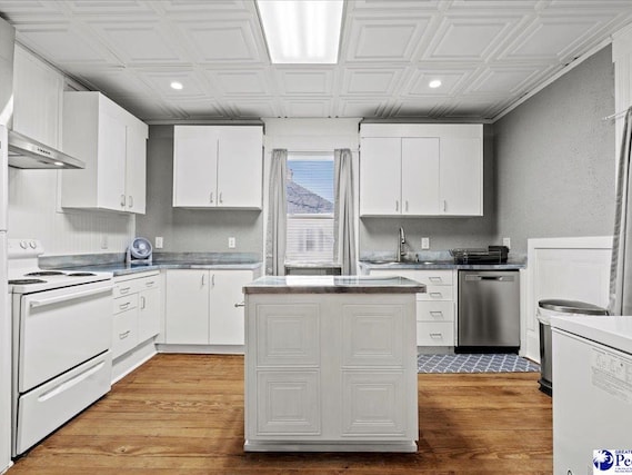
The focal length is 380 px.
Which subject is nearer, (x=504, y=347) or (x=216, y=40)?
(x=216, y=40)

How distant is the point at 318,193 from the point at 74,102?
2637mm

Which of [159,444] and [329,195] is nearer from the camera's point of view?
[159,444]

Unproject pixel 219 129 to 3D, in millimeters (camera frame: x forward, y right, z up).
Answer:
(4250, -1095, 1219)

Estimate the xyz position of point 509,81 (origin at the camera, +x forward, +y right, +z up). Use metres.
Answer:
(3.54, 1.81, 1.45)

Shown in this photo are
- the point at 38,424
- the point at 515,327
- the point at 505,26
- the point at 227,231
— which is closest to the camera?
the point at 38,424

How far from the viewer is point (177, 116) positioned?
175 inches

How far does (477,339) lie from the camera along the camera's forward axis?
3.89 metres

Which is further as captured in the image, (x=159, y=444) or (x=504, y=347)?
(x=504, y=347)

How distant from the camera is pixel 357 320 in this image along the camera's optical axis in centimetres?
202

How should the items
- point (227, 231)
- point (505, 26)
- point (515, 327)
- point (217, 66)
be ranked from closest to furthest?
point (505, 26), point (217, 66), point (515, 327), point (227, 231)

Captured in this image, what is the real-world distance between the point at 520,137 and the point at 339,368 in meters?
3.35

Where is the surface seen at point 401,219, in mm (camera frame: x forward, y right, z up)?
(4597, 1039, 216)

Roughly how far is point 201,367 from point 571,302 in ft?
10.4

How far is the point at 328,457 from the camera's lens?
6.54ft

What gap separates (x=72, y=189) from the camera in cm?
326

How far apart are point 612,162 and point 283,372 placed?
2728 mm

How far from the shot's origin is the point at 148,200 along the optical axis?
4.57m

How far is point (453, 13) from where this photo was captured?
248 centimetres

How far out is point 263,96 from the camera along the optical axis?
3.85 meters

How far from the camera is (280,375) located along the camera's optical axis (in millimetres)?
2004

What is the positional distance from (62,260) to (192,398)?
1.66m

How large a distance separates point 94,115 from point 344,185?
2.64 metres
